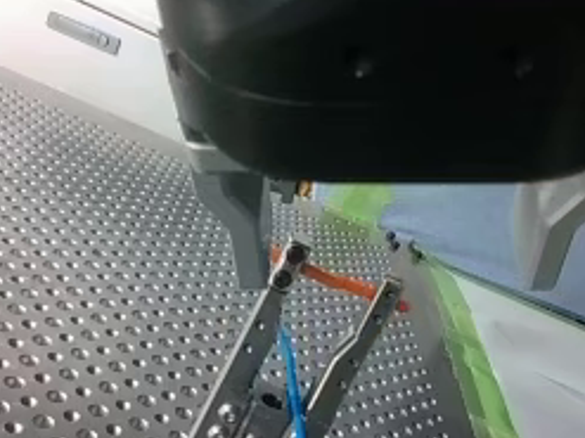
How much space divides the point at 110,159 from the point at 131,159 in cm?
2.9

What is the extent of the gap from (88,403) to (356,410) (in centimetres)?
16.9

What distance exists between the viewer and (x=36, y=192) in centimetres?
54.4

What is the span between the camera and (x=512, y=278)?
0.898 m

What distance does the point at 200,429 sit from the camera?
0.184m

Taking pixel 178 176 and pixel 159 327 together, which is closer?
pixel 159 327

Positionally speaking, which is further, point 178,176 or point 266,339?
point 178,176

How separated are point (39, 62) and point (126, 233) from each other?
0.765 meters

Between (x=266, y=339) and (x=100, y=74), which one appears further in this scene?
(x=100, y=74)

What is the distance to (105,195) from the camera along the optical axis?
592mm

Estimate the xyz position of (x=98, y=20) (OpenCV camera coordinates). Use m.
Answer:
(-0.312, -0.321, 1.200)

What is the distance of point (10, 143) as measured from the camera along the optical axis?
0.606 m

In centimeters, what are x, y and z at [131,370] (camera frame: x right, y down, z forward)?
(-8.6, 8.1, 39.0)

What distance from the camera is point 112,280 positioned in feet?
1.539

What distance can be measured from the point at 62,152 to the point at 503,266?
21.98 inches

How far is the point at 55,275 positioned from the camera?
44.7cm

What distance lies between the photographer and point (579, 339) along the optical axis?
2.660 feet

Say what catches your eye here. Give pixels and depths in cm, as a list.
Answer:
- forked clip [254,358]: 17.7 cm
